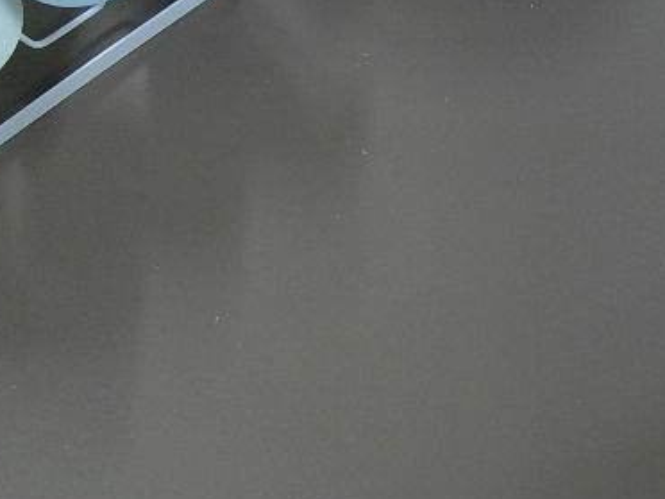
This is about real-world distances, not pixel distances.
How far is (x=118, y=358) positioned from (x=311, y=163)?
0.134 metres

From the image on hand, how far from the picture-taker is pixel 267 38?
434 millimetres

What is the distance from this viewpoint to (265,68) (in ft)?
1.416

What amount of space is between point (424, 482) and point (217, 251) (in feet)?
0.497

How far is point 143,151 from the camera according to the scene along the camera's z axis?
0.430 m

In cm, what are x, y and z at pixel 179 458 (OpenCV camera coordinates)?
(-7.3, 10.0, 40.7)

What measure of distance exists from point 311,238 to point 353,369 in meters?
0.068

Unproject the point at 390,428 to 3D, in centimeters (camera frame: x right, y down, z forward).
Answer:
(2.8, 8.6, 40.1)

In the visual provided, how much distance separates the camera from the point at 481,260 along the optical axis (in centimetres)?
41.0

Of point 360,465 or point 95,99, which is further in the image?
point 95,99

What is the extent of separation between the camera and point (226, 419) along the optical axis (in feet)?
1.337

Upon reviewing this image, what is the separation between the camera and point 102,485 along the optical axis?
40.7cm

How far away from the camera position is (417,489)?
396 mm

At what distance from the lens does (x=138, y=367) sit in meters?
0.414

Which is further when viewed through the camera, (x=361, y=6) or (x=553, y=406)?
(x=361, y=6)

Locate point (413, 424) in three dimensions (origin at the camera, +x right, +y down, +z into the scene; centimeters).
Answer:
(3.9, 8.5, 40.1)

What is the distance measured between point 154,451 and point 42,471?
5.4cm

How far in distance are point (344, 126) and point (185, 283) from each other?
0.367 feet

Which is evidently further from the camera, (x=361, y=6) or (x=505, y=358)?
(x=361, y=6)

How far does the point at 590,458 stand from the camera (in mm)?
393

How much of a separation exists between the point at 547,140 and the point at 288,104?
0.438 feet
